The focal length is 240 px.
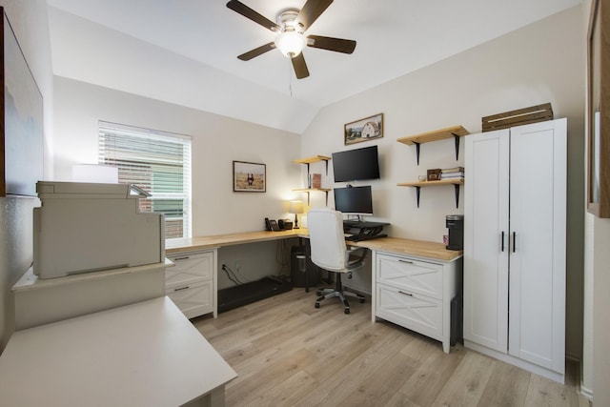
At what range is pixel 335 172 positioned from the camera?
351 centimetres

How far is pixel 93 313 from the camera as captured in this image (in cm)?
114

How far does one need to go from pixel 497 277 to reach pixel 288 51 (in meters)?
2.45

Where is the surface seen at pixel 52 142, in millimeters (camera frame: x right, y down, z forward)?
(-2319, -561, 2230)

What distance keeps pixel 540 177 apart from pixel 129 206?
268cm

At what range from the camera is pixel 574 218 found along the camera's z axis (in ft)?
6.10

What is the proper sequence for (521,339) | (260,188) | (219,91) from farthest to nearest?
(260,188), (219,91), (521,339)

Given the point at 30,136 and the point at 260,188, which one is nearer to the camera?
the point at 30,136

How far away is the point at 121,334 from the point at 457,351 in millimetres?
2419

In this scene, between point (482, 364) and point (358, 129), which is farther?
point (358, 129)

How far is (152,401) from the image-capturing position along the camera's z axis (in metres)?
0.63

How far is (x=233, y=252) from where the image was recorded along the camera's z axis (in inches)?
134

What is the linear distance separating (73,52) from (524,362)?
457 cm

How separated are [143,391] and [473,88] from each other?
127 inches

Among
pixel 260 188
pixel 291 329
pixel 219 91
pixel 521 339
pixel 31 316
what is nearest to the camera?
pixel 31 316

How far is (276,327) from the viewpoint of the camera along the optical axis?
2.43 metres

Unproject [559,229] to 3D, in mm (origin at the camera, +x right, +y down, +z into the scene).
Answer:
(1781, 180, 1700)

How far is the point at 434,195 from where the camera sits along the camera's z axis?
8.79ft

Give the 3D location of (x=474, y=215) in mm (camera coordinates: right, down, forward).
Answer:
(1437, 105, 2061)

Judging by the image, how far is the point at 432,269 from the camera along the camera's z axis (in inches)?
83.5

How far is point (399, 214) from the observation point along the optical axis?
2990mm

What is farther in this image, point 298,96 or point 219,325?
point 298,96

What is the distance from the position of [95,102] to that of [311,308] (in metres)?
3.17
